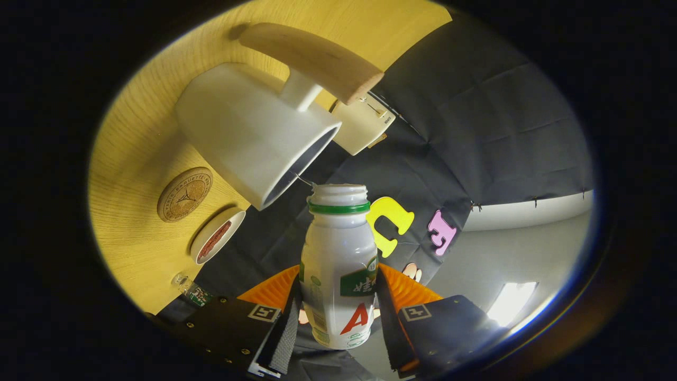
the white bottle located at (338, 270) depth estimate: 3.7 inches
Euclidean distance the white bottle located at (338, 270) to the white cup located at (254, 132): 3.9 inches
distance between the spot at (440, 177) and the spot at (282, 285): 59.3 inches
the white cup located at (254, 132) distance from viewpoint: 2.9 inches
